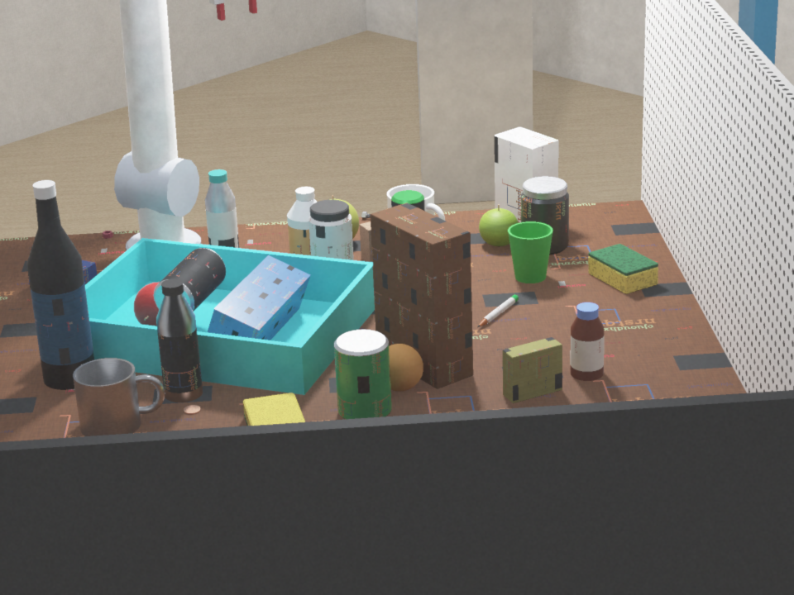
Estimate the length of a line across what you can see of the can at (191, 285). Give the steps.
Real size ≈ 6.3 cm
Endpoints: (174, 268), (205, 298)
Size in pixels = √((205 - 174)² + (298 - 268)²) = 43 px
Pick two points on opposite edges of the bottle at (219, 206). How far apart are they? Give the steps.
Real size ≈ 12.9 cm
Endpoints: (217, 169), (223, 246)
Size in pixels = √((223 - 217)² + (246 - 169)²) = 77 px
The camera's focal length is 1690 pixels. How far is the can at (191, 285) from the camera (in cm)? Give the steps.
Depth = focal length · real size / size in pixels = 1690 · 6.3 / 43 = 247.6 cm
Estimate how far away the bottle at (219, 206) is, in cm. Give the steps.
Depth = focal length · real size / size in pixels = 1690 · 12.9 / 77 = 283.1 cm
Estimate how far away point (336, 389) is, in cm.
238.8
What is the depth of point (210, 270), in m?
2.53
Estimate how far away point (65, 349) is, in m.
2.39
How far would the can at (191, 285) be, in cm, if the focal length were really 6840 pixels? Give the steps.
Depth = focal length · real size / size in pixels = 6840 · 6.3 / 43 = 1002.1 cm
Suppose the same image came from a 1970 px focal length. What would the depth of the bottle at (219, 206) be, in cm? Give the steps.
Depth = focal length · real size / size in pixels = 1970 · 12.9 / 77 = 330.0 cm
